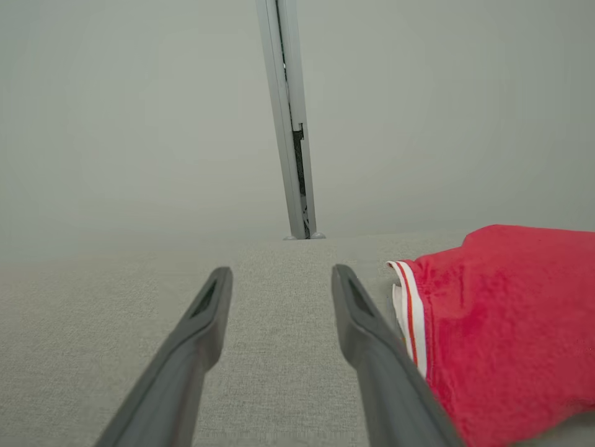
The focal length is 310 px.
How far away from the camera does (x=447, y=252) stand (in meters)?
0.284

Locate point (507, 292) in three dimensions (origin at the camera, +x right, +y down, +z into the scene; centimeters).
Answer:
(14.7, 4.9, 21.7)

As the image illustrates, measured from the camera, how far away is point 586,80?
1.967 feet

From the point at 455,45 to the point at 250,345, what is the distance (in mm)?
647

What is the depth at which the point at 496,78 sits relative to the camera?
2.018 feet

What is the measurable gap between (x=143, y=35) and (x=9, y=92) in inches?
14.42

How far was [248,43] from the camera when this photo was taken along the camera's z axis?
24.41 inches

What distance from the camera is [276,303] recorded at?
0.306m

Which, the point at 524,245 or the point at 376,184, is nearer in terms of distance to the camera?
the point at 524,245

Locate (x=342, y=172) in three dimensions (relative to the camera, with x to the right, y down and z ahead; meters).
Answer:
(0.101, -0.114, 0.714)

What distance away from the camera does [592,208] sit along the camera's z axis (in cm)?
68.8

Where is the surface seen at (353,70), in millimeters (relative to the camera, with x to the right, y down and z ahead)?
(109, -300, 633)

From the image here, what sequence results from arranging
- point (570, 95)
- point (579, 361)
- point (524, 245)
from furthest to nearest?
point (570, 95) → point (524, 245) → point (579, 361)

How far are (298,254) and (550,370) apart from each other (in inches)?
11.05

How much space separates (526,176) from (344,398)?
2.271ft

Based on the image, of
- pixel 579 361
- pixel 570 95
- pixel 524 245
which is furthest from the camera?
pixel 570 95

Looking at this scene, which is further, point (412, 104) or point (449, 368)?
point (412, 104)

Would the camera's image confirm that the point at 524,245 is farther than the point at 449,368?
Yes

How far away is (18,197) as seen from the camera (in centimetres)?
77.3

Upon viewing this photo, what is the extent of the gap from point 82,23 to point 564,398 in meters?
0.893

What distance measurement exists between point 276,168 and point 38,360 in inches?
21.82

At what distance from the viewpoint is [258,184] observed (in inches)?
28.66

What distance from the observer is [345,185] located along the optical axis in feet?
2.379
